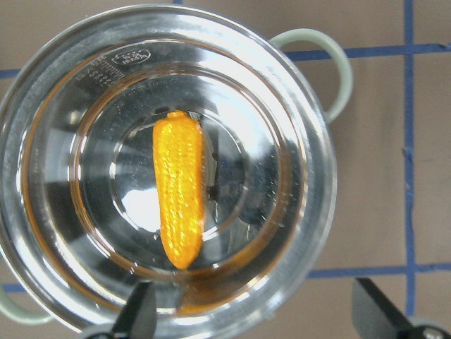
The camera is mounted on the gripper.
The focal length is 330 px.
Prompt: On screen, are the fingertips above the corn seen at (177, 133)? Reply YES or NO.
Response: NO

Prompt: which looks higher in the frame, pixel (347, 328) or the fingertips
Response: the fingertips

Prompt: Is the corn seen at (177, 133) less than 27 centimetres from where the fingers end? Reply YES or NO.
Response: YES

